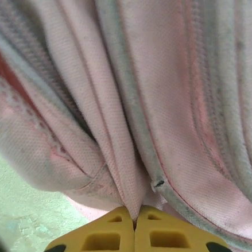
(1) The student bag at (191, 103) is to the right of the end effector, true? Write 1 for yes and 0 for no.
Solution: 1
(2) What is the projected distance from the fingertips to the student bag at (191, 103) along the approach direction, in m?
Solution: I'd say 0.020 m.
